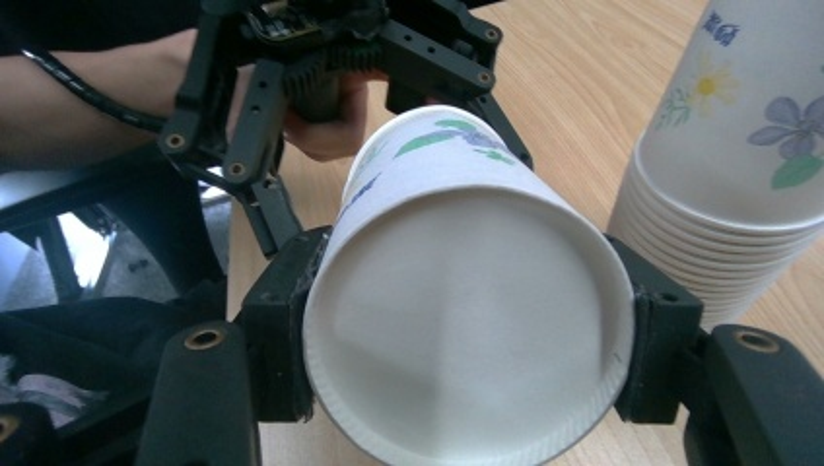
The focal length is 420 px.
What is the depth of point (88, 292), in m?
1.161
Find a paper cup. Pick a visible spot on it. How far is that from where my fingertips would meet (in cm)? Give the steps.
Where the fingertips would meet: pixel (444, 265), depth ~ 11.2 cm
Paper cup: pixel (467, 321), depth ~ 7.4 cm
Ahead = object depth - fingertip depth = 7.4 - 11.2 = -3.8 cm
Right of the fingertips ~ 0.1 cm
Down from the fingertips ~ 0.7 cm
Total distance = sqrt(ahead**2 + right**2 + down**2) = sqrt((-3.8)**2 + 0.1**2 + 0.7**2) = 3.9 cm
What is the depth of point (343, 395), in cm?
7.6
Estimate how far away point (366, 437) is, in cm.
7.7
